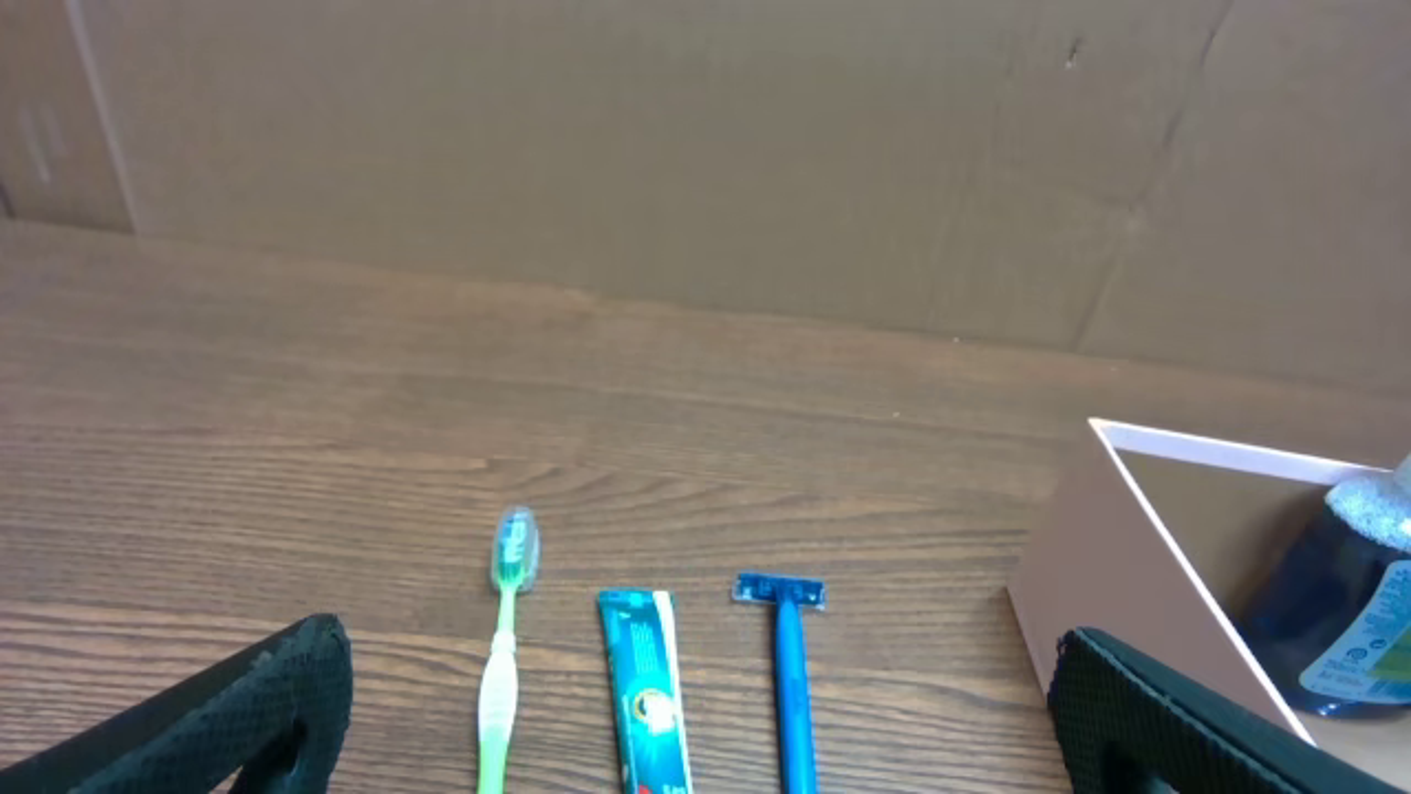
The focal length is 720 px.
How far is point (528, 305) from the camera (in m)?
0.570
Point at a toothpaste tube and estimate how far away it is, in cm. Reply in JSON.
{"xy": [640, 618], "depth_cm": 30.1}
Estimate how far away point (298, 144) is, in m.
0.540
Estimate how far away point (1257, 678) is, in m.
0.186
